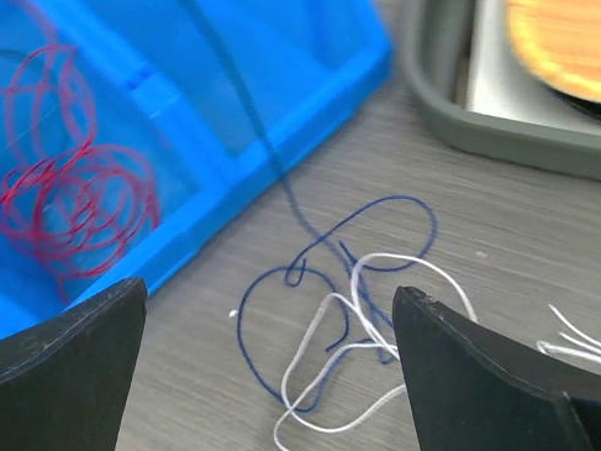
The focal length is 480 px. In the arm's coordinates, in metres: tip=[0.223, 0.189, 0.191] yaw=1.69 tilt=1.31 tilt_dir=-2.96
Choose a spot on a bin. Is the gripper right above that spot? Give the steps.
Bin: at (286, 16)
Where the gripper would land: (328, 381)
Error right in the picture ≈ -0.020 m
Error up in the picture ≈ 0.288 m
Picture right, in the arm's axes = (cos(yaw), sin(yaw)) = (cos(1.69), sin(1.69)) = (-0.119, 0.993)
Picture up, in the arm's axes = (-sin(yaw), cos(yaw)) = (-0.993, -0.119)
Move = error right × picture right + error up × picture up = -0.020 × (-0.119, 0.993) + 0.288 × (-0.993, -0.119) = (-0.284, -0.054) m
Goal = tip + move = (0.223, 0.189) + (-0.284, -0.054) = (-0.061, 0.135) m
Length of the move = √((-0.284)² + (-0.054)²) = 0.289 m
Lined up (within 0.02 m)? 0.289 ≥ 0.02, so no
